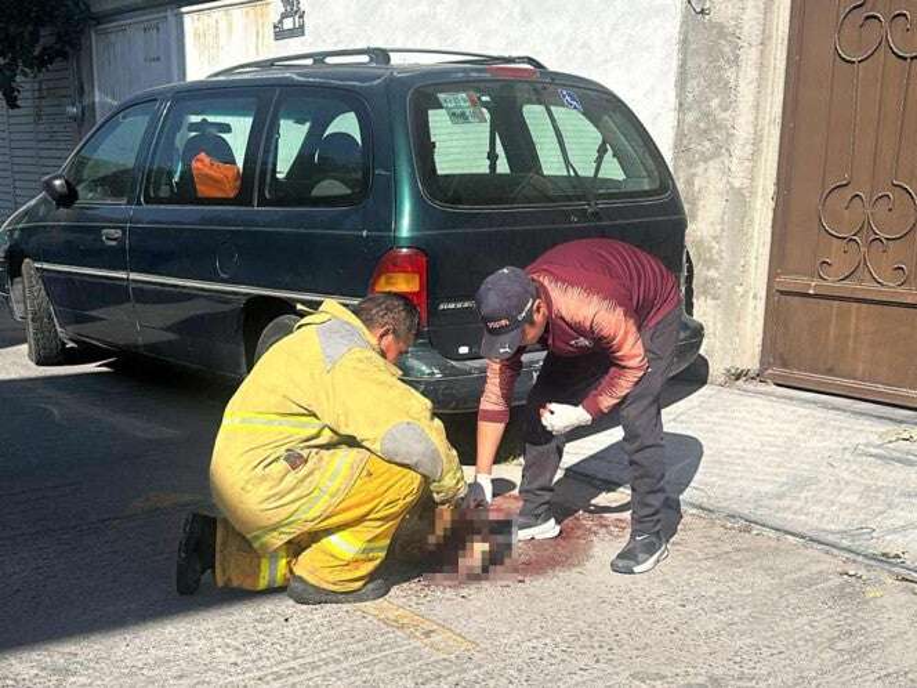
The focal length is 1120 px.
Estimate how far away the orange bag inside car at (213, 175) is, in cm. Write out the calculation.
Opposite edges: (191, 172), (241, 172)
True span ≈ 26.4 cm
Span in the image = 241 - 191 = 50 px
Depth = focal length * true span / span in the image = 1120 * 26.4 / 50 = 591.4 cm
